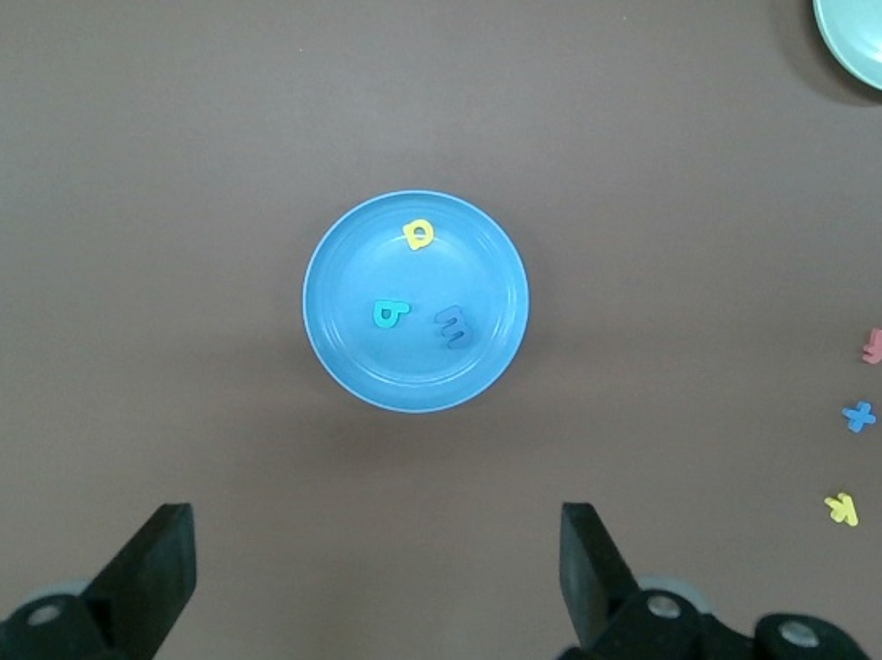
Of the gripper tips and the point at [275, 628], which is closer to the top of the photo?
the gripper tips
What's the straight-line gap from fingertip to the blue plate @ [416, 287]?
40.3cm
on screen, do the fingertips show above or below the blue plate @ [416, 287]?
below
